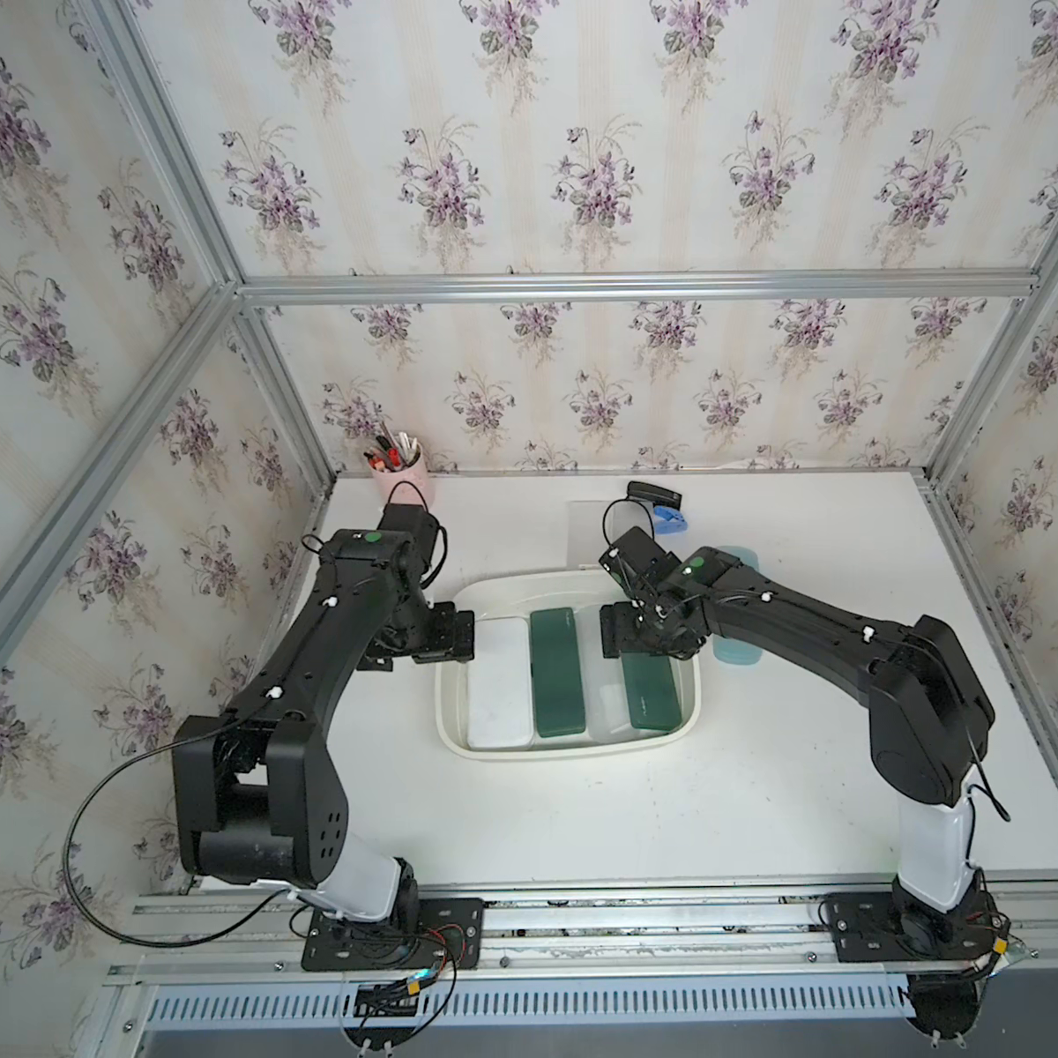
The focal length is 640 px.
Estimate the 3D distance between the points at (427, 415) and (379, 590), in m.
0.67
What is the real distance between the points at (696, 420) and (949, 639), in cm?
74.6
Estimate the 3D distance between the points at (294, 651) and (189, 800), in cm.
11.5
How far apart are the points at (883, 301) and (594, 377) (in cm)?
48.2
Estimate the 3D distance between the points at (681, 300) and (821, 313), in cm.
23.0
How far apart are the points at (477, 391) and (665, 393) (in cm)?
33.2
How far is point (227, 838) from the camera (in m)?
0.44
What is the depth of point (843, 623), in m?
0.55
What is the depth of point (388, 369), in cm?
108.8
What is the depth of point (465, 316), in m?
1.03
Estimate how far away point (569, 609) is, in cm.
100.8
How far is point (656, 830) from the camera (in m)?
0.83
